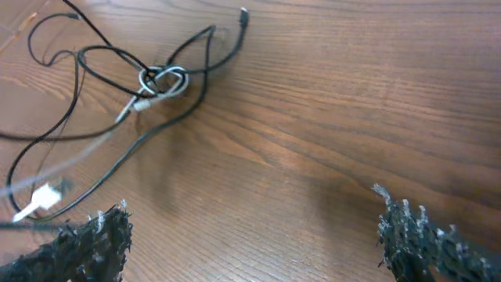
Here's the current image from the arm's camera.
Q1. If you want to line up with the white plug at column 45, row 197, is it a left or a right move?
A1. left

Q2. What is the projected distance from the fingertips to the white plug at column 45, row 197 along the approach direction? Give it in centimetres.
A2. 19.8 cm

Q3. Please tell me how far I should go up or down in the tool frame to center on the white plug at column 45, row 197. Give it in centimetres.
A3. down by 13.6 cm

